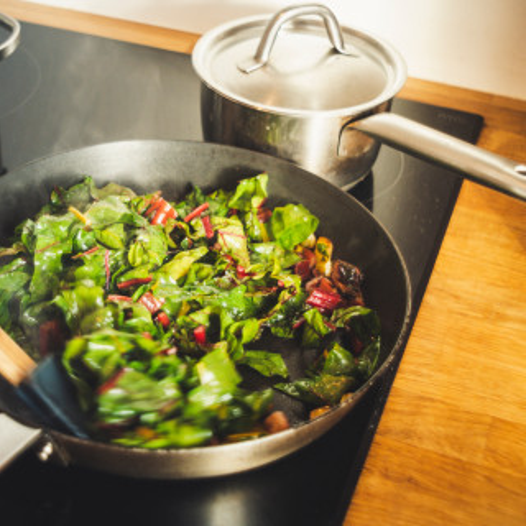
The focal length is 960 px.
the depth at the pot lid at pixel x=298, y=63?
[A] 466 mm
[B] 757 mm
B
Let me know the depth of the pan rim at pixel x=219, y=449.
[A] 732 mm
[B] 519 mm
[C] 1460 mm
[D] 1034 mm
B
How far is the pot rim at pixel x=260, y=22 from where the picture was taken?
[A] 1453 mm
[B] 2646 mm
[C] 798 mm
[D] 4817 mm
C
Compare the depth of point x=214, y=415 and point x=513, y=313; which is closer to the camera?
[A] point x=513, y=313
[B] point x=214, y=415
B
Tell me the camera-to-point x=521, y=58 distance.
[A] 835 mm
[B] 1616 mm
A
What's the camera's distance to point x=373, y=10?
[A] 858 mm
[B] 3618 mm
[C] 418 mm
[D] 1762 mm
A
